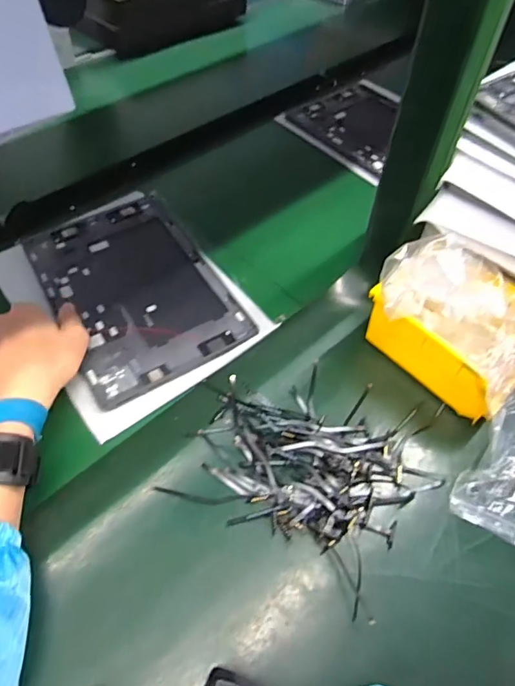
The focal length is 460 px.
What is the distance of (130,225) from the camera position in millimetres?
558

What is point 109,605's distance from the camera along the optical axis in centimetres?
32.9

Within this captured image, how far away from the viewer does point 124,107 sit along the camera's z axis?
2.910 ft

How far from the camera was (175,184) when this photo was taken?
0.60 meters

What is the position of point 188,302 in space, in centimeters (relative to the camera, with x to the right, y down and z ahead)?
(-7.3, -4.2, 48.6)

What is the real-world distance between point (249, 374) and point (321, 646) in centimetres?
21.6

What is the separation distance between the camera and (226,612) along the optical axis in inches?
13.16

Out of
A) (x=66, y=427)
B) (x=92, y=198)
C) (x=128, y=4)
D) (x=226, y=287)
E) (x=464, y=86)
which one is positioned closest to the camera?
(x=464, y=86)

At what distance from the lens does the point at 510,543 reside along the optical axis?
34.6cm

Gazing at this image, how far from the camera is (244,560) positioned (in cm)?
34.8

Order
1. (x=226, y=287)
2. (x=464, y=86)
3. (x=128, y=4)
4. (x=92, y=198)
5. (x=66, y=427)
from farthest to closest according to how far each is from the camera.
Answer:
(x=128, y=4)
(x=92, y=198)
(x=226, y=287)
(x=66, y=427)
(x=464, y=86)

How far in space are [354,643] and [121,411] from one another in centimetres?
25.5

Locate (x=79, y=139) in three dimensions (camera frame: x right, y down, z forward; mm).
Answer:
(-323, -369, 840)

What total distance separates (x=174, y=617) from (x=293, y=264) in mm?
358

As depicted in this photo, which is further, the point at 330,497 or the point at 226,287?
the point at 226,287

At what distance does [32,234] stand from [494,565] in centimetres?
55.8

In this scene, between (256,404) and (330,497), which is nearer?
(330,497)

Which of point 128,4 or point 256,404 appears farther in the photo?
point 128,4

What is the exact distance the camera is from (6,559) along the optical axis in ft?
0.95

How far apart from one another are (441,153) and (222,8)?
72.8 centimetres

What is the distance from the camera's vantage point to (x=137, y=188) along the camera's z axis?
23.32 inches

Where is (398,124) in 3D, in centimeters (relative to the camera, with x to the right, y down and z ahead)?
(11.5, -17.8, 37.8)

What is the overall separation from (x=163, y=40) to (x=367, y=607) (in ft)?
3.12
